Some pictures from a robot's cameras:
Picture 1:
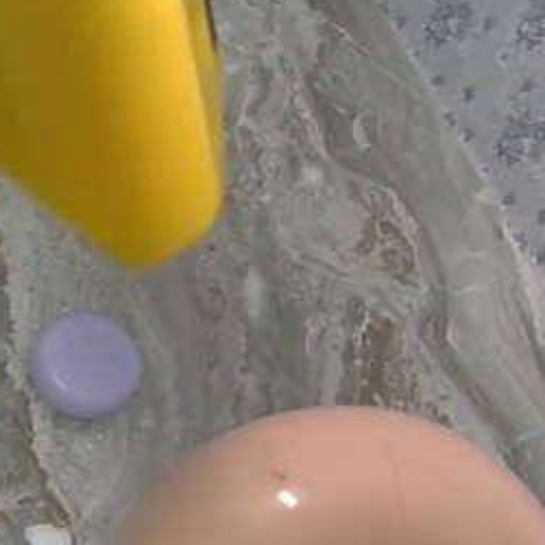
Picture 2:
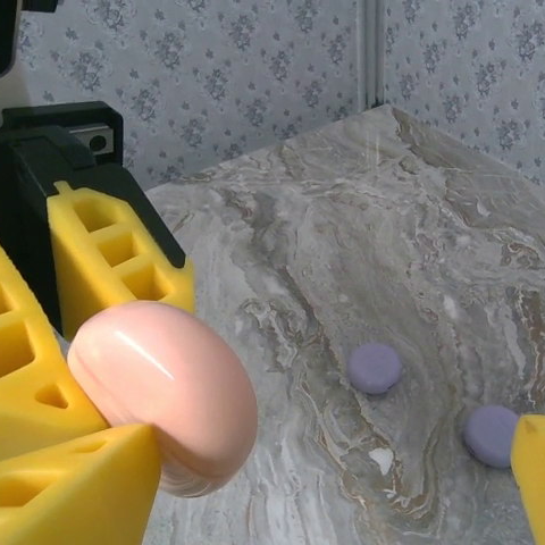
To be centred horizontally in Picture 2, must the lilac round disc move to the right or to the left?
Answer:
Left
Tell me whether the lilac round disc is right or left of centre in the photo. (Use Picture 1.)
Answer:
Left
